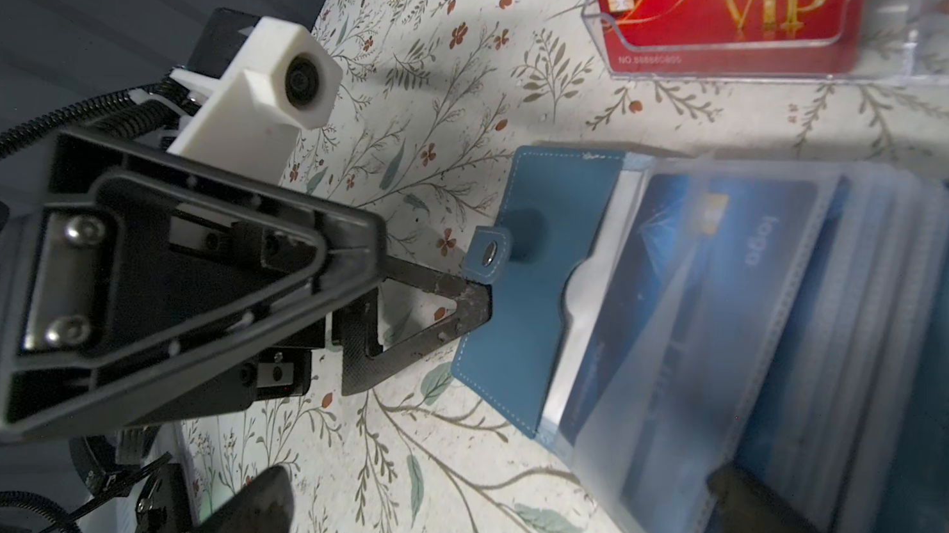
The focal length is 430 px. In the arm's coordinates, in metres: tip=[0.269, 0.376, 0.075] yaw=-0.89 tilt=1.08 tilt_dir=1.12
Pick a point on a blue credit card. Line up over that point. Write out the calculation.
Blue credit card: at (757, 227)
Going straight down, the gripper lands at: (591, 485)
Offset right in the image ≈ 0.058 m
Offset up in the image ≈ 0.054 m
Image right, in the arm's axes = (cos(yaw), sin(yaw)) = (cos(-0.89), sin(-0.89)) = (0.629, -0.777)
Image up, in the arm's axes = (-sin(yaw), cos(yaw)) = (0.777, 0.629)
Move = offset right · image right + offset up · image up = 0.058 · (0.629, -0.777) + 0.054 · (0.777, 0.629) = (0.078, -0.011) m
New position = tip + move = (0.269, 0.376) + (0.078, -0.011) = (0.347, 0.365) m
Distance to move = √(0.078² + (-0.011)²) = 0.079 m
Lined up already (within 0.02 m)? 0.079 ≥ 0.02, so no
